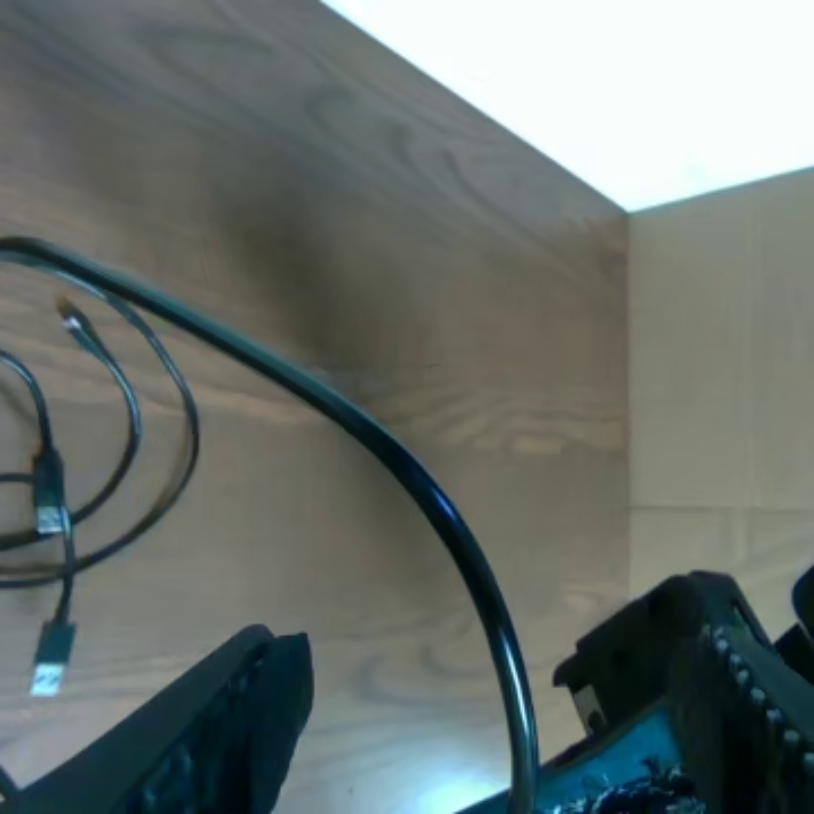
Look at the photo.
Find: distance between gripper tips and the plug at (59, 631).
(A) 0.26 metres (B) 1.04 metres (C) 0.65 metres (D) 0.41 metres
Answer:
D
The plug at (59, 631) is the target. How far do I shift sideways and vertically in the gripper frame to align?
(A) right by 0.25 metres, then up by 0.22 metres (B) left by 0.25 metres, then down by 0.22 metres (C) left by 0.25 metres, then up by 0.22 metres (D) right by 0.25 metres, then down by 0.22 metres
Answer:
B
